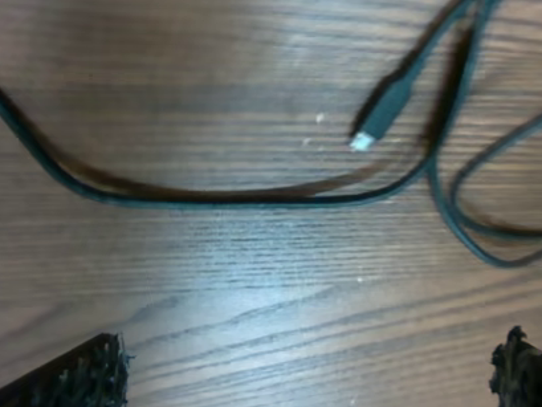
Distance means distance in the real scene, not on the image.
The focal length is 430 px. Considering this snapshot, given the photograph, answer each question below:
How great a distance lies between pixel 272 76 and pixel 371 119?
4.1 cm

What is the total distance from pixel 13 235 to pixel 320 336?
140 mm

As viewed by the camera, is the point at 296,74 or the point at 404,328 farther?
the point at 404,328

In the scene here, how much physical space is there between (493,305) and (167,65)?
192mm

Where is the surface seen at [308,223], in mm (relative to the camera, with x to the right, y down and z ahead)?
(16, 9, 185)

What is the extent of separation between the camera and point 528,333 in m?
0.224

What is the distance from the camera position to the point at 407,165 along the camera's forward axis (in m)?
0.176

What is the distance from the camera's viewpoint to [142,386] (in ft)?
0.714

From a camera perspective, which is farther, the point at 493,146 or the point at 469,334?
the point at 469,334

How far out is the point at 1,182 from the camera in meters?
0.168

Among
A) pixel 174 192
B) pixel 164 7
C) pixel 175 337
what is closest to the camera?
pixel 164 7

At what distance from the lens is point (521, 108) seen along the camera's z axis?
0.168 meters

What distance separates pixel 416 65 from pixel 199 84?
0.080 meters

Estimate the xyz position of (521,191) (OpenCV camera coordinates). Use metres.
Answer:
(0.114, -0.005, 0.185)

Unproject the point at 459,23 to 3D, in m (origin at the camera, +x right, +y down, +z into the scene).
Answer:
(0.069, -0.067, 0.153)

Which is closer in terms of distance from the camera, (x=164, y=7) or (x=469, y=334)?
(x=164, y=7)

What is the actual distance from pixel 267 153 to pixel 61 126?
0.073 meters

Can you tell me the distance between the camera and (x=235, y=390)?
224mm

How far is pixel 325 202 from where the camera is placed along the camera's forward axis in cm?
18.1

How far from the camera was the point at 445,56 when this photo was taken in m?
0.157

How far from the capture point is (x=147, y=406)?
224 millimetres

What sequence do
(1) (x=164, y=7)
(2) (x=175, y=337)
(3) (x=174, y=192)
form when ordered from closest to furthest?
(1) (x=164, y=7) < (3) (x=174, y=192) < (2) (x=175, y=337)

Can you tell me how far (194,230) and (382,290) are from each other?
3.67 inches
